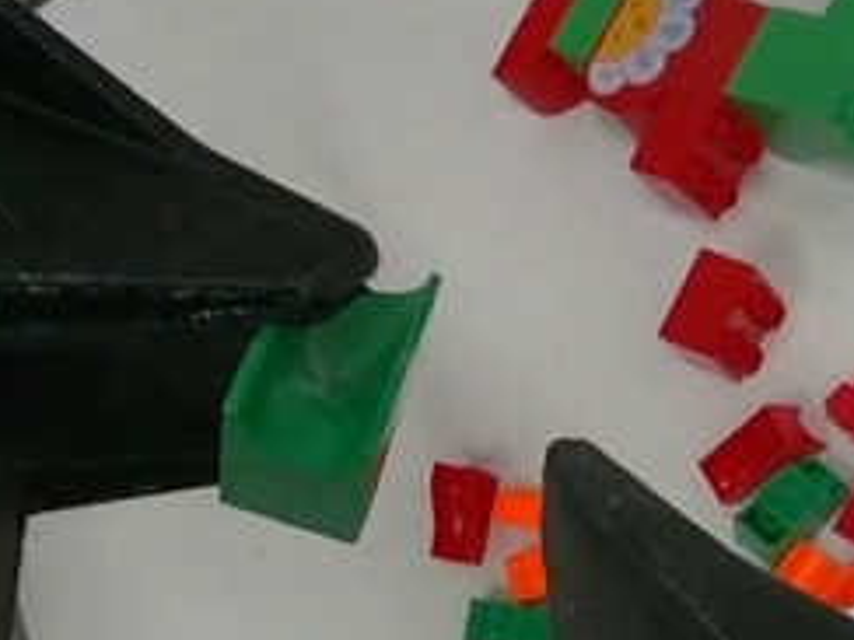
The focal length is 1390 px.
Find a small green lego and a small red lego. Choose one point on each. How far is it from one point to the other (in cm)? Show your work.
Small green lego: pixel (799, 498), depth: about 40.3 cm
Small red lego: pixel (722, 313), depth: about 42.0 cm
Offset in the image plane: about 5.7 cm
Depth offset = 42.0 - 40.3 = 1.7 cm
Distance = sqrt(offset in the image plane^2 + depth offset^2) = sqrt(5.7^2 + 1.7^2) = 5.9 cm
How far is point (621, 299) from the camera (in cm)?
47.4
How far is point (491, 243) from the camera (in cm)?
51.2
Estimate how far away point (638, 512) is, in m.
0.118
